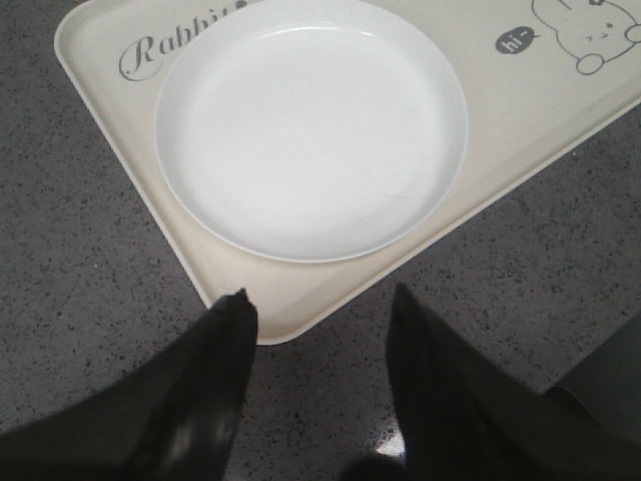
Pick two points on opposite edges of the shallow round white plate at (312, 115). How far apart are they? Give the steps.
Actual size ≈ 18.4 cm
Edge pixels: (156, 131), (467, 131)
Size in pixels = 467 - 156 = 311 px
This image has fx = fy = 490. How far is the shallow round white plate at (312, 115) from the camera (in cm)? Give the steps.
Depth = focal length × actual size / size in pixels = 490 × 18.4 / 311 = 29.0 cm
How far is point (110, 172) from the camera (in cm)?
30.0
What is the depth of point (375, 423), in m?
0.246
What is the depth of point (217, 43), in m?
0.319
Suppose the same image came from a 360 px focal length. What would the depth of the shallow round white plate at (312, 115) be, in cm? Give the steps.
Depth = focal length × actual size / size in pixels = 360 × 18.4 / 311 = 21.3 cm
